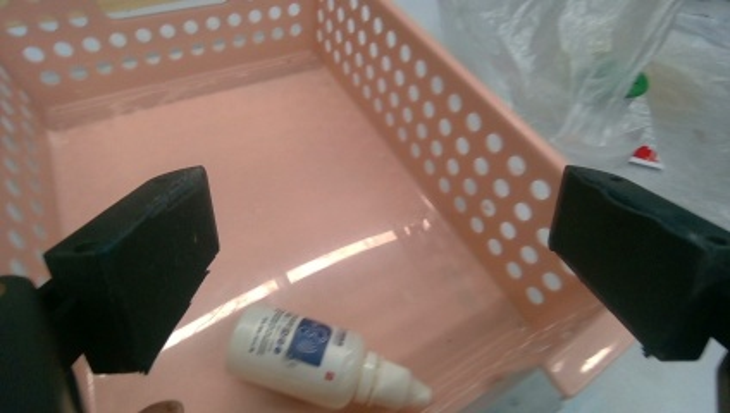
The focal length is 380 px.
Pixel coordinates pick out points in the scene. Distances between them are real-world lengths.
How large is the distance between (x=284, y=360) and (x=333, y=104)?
7.37 inches

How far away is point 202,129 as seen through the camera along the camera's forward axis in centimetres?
24.9

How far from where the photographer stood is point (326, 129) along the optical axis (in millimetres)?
259

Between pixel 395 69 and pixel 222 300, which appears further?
pixel 395 69

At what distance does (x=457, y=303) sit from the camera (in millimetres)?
195

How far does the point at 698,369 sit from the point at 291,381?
0.203m

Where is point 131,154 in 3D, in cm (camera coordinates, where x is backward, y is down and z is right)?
(-23.2, -3.3, -14.6)

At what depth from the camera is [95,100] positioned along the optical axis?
0.828 ft

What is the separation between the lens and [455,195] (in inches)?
8.15

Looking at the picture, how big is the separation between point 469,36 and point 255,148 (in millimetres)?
229

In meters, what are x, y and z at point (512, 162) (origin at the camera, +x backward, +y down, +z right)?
(-0.165, -0.020, 0.065)

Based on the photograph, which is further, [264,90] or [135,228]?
[264,90]

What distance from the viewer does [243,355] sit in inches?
5.89

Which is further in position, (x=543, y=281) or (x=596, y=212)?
(x=543, y=281)

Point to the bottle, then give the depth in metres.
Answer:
[322, 357], 0.147 metres

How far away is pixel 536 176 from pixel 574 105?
0.609 ft

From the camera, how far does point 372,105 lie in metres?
0.253

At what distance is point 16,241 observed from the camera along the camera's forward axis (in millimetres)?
155
